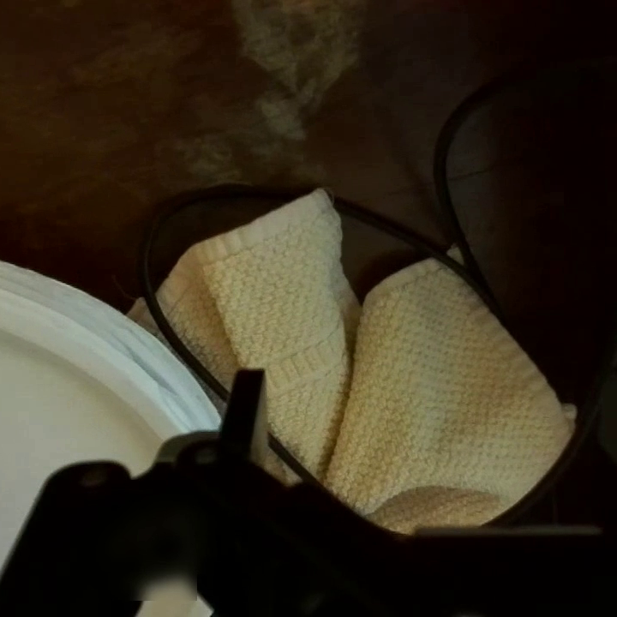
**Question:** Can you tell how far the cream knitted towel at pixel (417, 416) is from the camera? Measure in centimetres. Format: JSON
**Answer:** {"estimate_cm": 27.8}

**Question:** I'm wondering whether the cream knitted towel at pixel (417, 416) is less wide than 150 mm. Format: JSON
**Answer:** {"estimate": true}

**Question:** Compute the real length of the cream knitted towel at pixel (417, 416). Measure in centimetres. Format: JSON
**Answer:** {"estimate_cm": 17.0}

